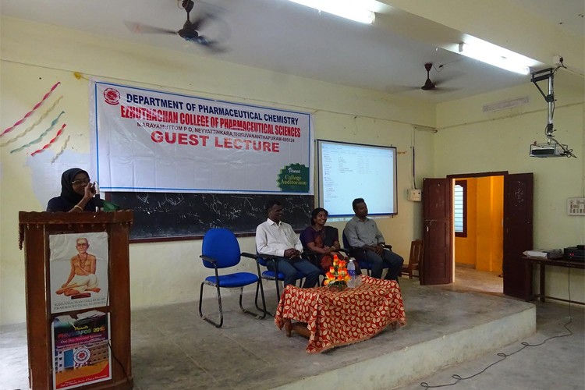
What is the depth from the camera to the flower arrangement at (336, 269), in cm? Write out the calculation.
Opposite edges: (336, 253), (336, 288)
True size parallel to the image plane ≈ 28.2 cm
Size in the image = 288 − 253 = 35 px
Focal length ≈ 390 px
Depth = focal length × true size ÷ size in the image = 390 × 28.2 ÷ 35 = 314.2 cm
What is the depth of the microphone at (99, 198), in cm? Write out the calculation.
Opposite edges: (94, 181), (100, 210)
True size parallel to the image plane ≈ 20.8 cm
Size in the image = √((100 − 94)² + (210 − 181)²) = 30 px
Depth = focal length × true size ÷ size in the image = 390 × 20.8 ÷ 30 = 270.4 cm
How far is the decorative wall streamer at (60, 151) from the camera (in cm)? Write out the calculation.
Opposite edges: (70, 136), (51, 163)
True size parallel to the image plane ≈ 32.0 cm
Size in the image = √((70 − 51)² + (163 − 136)²) = 33 px
Depth = focal length × true size ÷ size in the image = 390 × 32.0 ÷ 33 = 378.2 cm
